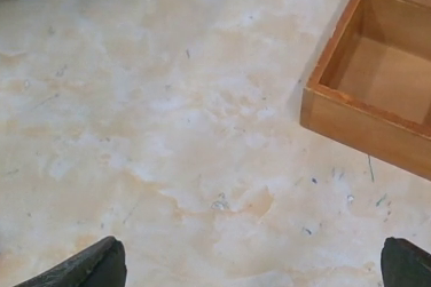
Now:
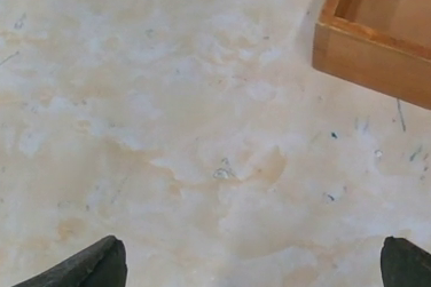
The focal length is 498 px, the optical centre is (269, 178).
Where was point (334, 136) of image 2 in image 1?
[314, 181]
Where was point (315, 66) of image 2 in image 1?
[302, 124]
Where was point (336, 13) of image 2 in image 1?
[320, 81]
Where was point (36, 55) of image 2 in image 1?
[71, 98]
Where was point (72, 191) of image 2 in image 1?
[91, 211]
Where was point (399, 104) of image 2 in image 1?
[369, 159]
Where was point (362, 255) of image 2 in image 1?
[332, 281]
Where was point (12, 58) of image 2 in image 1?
[51, 100]
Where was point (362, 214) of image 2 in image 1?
[334, 247]
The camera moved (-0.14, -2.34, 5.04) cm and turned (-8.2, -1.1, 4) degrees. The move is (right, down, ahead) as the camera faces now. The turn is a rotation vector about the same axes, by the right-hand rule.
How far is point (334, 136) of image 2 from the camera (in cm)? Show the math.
Same point in image 1: (314, 181)
Lens distortion: small
With the camera's turn undone = (314, 181) rotated by (8.2, 1.1, -4) degrees = (322, 106)
Disparity in y = 106 − 136 = -30 px
Pixels from centre = 106 − 178 = -72 px
Depth = (focal length × move down − pixels from centre × move ahead) ÷ disparity = (498 × (-2.34) − (-72) × 5.04) ÷ (-30) = (-1165.32 − (-362.88)) ÷ (-30) = -802.44 ÷ (-30) = 26.7 cm
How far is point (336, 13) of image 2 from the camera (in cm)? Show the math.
Same point in image 1: (320, 81)
Lens distortion: small
With the camera's turn undone = (320, 81) rotated by (8.2, 1.1, -4) degrees = (322, 0)
Disparity in x = 322 − 336 = -14 px
Pixels from centre = 322 − 269 = 53 px
Depth = (focal length × move right − pixels from centre × move ahead) ÷ disparity = (498 × (-0.14) − 53 × 5.04) ÷ (-14) = (-69.72 − 267.12) ÷ (-14) = -336.84 ÷ (-14) = 24.1 cm
